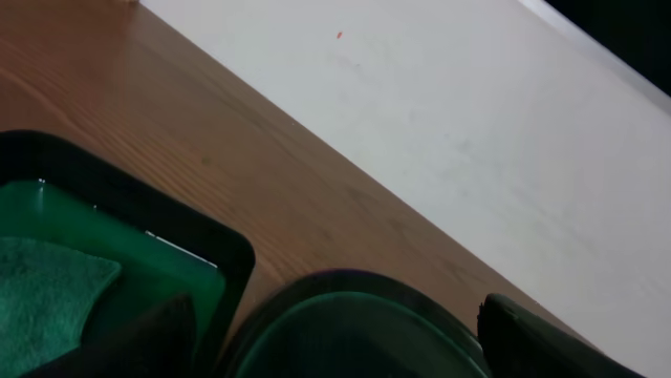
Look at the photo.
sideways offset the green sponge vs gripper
left 15.6 cm

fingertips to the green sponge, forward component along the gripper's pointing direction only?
about 7.6 cm

